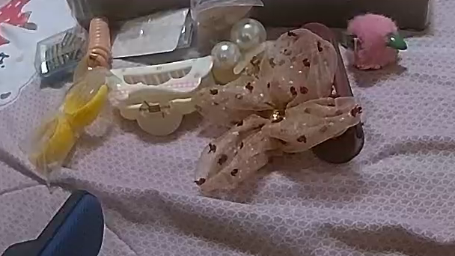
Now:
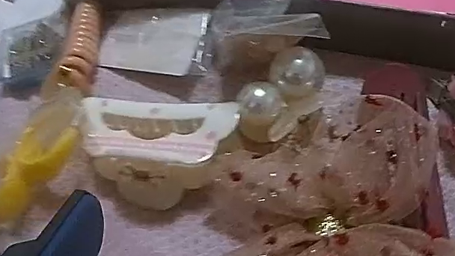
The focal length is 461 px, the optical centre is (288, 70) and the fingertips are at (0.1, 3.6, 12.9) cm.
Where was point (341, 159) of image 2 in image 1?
[278, 74]
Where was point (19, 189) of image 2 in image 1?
[67, 134]
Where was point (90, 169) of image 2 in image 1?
[117, 117]
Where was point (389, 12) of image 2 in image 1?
out of view
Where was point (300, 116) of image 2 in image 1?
[251, 58]
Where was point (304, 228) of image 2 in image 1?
[259, 116]
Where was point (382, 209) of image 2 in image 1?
[304, 93]
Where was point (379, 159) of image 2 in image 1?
[299, 66]
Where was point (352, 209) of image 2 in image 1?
[288, 101]
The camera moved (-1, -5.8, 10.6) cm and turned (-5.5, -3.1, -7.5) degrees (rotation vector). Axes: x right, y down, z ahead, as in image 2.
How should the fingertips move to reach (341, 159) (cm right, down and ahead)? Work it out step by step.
In image 1: (278, 74)
Lens distortion: small
With the camera's turn undone = (278, 74) rotated by (5.5, 3.1, 7.5) degrees = (305, 30)
Disparity in y = 30 - 159 = -129 px
Pixels from centre = 30 - 70 = -40 px
Depth = (focal length · move down - pixels from centre · move ahead) / disparity = (461 · (-5.8) - (-40) · 10.6) / (-129) = (-2673.8 - (-424)) / (-129) = -2249.8 / (-129) = 17.4 cm
Right of the camera = (x - centre x) · depth / focal length = (341 - 288) · 17.4 / 461 = 2.0 cm
Down from the camera = (y - centre y) · depth / focal length = (159 - 70) · 17.4 / 461 = 3.4 cm
From the fingertips = (right, down, depth) - fingertips = (2.0, 3.4, 17.4) - (0.1, 3.6, 12.9) = (1.9, -0.2, 4.5) cm
Would closing now pinch that exact spot? no
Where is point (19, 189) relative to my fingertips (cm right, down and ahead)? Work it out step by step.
In image 1: (67, 134)
Lens distortion: too large to triangulate
Estimated depth ≈ 17.8 cm
Right of the camera ≈ -12.2 cm
Down from the camera ≈ 5.4 cm
From the fingertips = (right, down, depth) - fingertips = (-12.2, 5.4, 17.8) - (0.1, 3.6, 12.9) = (-12.3, 1.8, 4.9) cm
Would closing now pinch that exact spot? no
